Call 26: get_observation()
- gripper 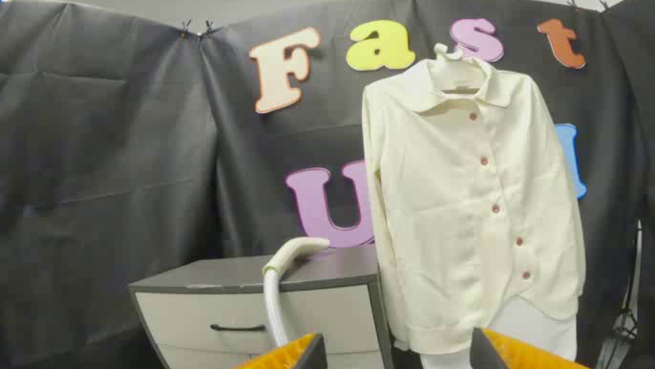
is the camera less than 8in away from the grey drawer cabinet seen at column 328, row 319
No.
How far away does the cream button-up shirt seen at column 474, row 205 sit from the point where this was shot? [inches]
Approximately 20.1in.
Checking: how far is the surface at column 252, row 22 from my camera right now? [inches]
Approximately 43.4in.
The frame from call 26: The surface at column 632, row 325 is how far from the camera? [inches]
Approximately 28.9in.
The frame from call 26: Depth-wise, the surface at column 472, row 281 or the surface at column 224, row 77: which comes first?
The surface at column 472, row 281.
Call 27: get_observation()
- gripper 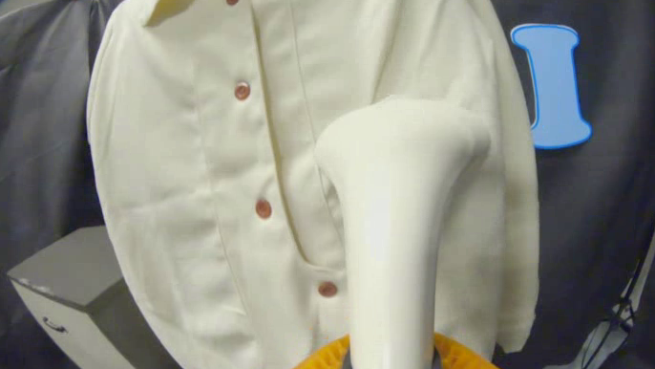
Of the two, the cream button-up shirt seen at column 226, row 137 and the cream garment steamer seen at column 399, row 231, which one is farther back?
The cream button-up shirt.
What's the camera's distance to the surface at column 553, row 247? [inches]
Approximately 22.0in.
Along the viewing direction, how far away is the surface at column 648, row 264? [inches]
Approximately 19.7in.
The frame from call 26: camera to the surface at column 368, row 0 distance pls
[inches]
Approximately 40.3in.
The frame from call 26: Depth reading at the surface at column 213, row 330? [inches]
Approximately 20.8in.
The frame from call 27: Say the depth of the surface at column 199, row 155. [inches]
Approximately 9.3in.
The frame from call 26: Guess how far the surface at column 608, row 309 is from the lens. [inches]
Approximately 30.1in.
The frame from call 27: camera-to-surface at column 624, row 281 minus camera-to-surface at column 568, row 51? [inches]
Approximately 4.6in.
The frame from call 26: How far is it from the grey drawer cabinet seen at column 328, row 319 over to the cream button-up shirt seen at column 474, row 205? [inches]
Approximately 13.6in.
